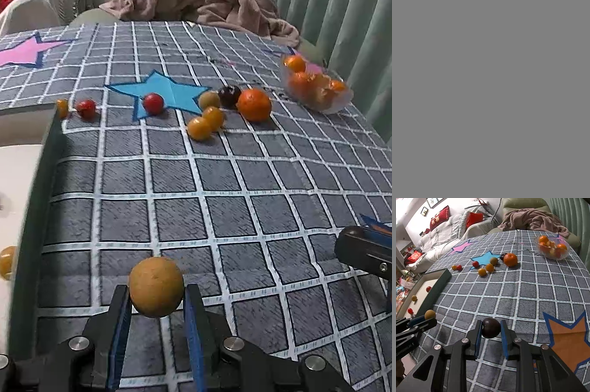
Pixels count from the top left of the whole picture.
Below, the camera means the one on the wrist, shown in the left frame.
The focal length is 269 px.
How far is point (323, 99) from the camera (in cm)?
29.7
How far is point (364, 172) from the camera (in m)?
0.25
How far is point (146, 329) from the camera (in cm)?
14.4
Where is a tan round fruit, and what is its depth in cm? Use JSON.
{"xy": [156, 286], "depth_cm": 10.8}
